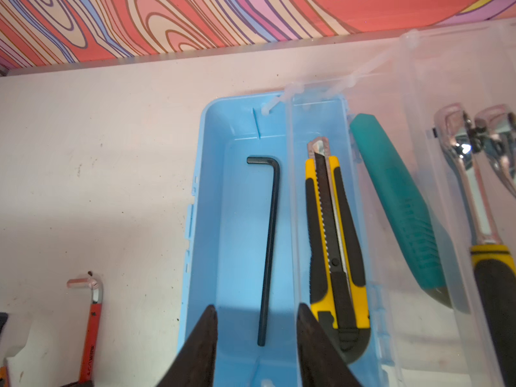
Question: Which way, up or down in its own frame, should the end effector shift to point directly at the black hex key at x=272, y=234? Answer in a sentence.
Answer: In the tool frame, pointing straight at the black hex key at x=272, y=234 requires the gripper to move down.

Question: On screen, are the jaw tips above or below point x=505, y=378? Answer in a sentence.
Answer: The jaw tips appear above point x=505, y=378 in the image.

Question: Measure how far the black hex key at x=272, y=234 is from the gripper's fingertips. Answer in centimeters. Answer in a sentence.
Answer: The black hex key at x=272, y=234 lies roughly 16.4 centimeters from the fingertips.

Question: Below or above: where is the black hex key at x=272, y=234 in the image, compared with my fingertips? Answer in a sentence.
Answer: The black hex key at x=272, y=234 appears above the fingertips in the image.

